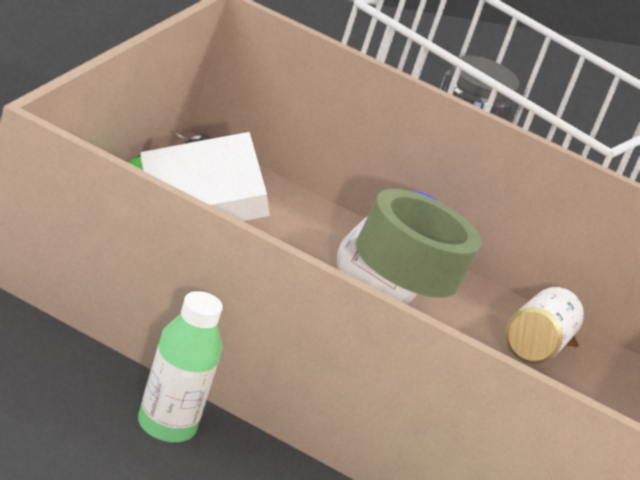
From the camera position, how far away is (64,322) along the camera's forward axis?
1.387 m

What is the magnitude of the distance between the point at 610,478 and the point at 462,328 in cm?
36.1

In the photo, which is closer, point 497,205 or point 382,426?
point 382,426

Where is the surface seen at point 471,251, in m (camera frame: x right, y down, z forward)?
(0.134, 0.010, 1.408)

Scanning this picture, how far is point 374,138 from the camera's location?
1639 mm

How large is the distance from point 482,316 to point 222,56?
1.275 feet

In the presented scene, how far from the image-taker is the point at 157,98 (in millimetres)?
1599

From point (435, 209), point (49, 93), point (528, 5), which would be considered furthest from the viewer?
point (528, 5)

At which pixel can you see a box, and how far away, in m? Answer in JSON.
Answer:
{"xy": [214, 174], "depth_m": 1.452}

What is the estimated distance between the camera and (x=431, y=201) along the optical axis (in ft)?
4.820

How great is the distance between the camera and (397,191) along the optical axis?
145.7cm

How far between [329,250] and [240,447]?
0.342 metres

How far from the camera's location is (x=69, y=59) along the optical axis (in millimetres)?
1796

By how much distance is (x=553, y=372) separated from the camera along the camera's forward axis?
1.536m

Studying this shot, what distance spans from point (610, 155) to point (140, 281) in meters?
0.548

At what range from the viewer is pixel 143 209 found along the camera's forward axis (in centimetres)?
130.4

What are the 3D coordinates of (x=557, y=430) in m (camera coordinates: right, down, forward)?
(0.182, 0.146, 1.220)

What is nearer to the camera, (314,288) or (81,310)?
(314,288)
